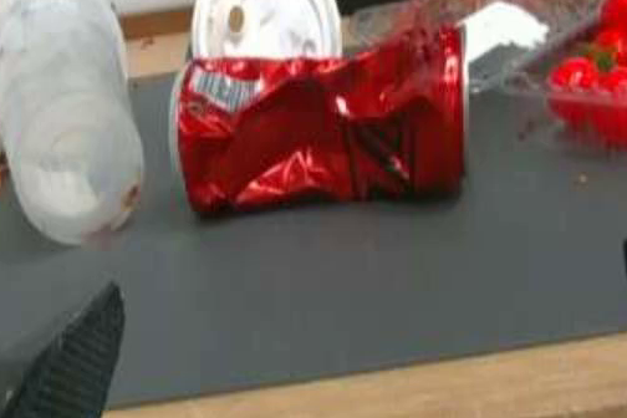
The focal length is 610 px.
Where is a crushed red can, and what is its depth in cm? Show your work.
Location: (367, 126)
Opposite edges: (171, 134), (466, 110)
Apparent size = sqrt((466 - 171)^2 + (134 - 110)^2) = 296 px
True size ≈ 12.9 cm
Depth = focal length * true size / apparent size = 610 * 12.9 / 296 = 26.6 cm
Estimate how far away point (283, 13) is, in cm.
34.3
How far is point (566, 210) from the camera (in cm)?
26.1
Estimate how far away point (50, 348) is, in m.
0.092
